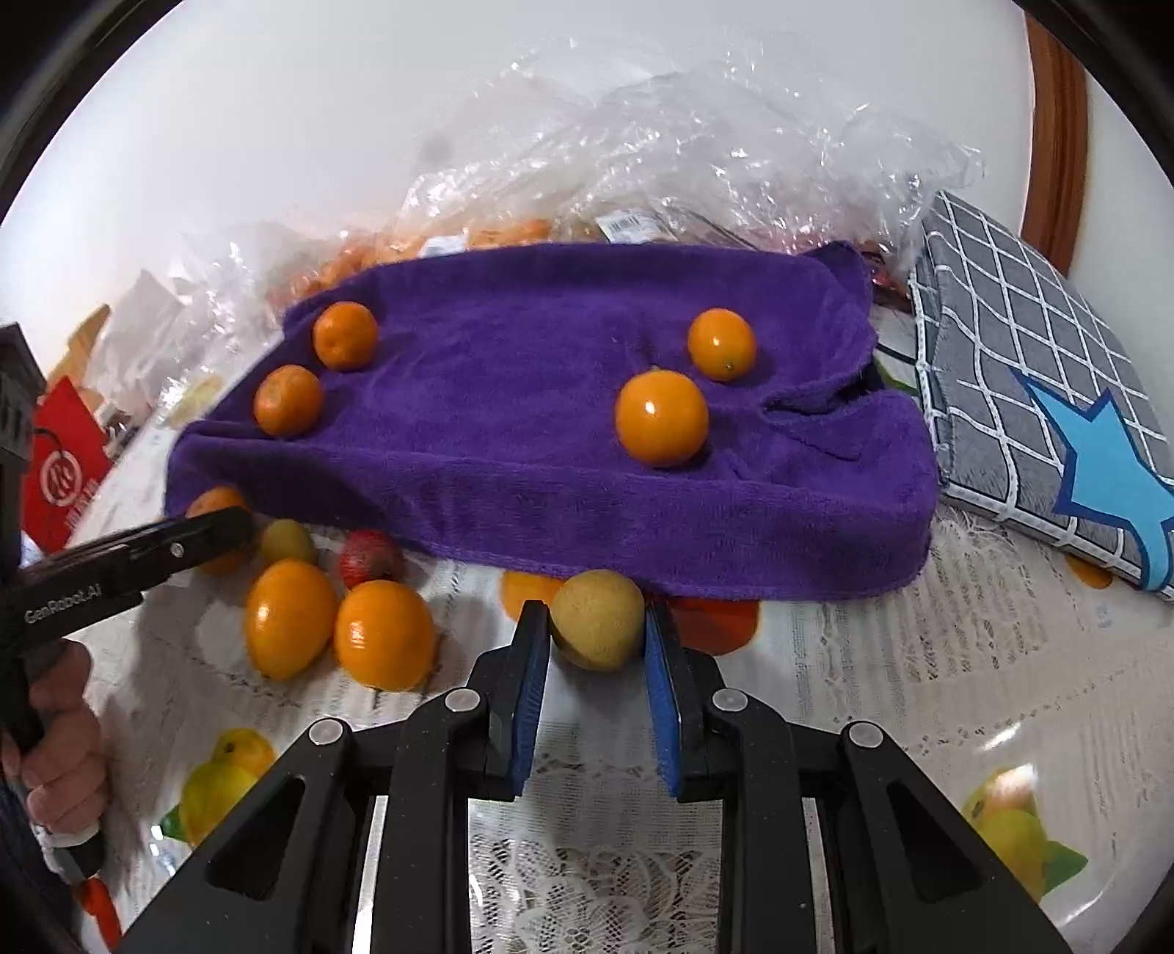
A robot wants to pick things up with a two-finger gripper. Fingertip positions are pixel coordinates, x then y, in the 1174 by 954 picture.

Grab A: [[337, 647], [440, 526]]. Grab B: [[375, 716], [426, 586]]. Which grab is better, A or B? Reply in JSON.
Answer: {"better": "B", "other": "slips"}

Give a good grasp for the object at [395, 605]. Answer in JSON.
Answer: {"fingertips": [[346, 716], [455, 583]]}

